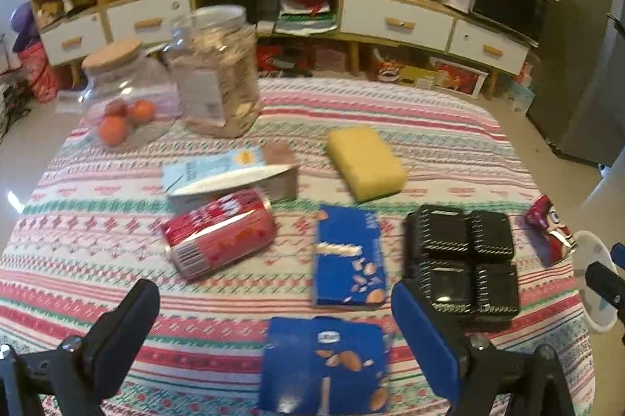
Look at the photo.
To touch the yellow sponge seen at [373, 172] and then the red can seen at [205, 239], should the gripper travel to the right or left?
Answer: left
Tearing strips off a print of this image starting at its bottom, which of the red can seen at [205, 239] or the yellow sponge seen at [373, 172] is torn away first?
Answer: the red can
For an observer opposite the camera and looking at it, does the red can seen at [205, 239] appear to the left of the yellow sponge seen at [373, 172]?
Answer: no
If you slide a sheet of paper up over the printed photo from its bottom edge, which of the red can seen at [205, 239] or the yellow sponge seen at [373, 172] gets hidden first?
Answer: the red can
